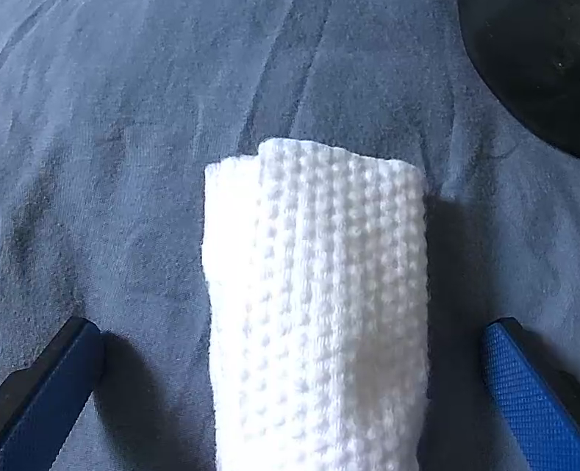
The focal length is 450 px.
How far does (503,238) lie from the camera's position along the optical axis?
0.115 metres

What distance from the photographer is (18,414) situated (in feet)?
0.225

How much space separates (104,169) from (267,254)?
0.057m

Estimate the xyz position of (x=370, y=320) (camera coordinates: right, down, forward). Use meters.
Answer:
(0.016, 0.017, 0.088)

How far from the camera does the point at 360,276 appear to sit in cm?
9.1

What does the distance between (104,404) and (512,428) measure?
97mm

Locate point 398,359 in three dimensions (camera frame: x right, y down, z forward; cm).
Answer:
(2.2, 2.5, 8.8)

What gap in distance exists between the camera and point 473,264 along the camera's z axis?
0.113m

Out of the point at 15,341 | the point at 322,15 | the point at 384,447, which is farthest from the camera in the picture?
the point at 322,15

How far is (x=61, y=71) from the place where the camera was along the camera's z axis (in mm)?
129

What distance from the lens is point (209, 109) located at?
122 millimetres

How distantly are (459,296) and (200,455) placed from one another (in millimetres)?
74

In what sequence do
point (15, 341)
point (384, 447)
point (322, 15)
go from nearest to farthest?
point (384, 447), point (15, 341), point (322, 15)

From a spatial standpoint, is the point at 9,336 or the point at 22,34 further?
the point at 22,34

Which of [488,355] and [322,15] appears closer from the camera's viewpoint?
[488,355]

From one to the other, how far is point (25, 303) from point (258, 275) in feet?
0.215

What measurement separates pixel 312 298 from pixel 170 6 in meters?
0.114

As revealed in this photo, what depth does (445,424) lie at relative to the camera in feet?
0.329

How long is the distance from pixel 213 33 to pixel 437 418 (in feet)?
0.423

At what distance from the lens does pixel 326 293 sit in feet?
0.289

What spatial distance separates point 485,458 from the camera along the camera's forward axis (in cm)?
9.6

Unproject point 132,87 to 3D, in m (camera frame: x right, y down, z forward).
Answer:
(-0.048, -0.044, 0.126)
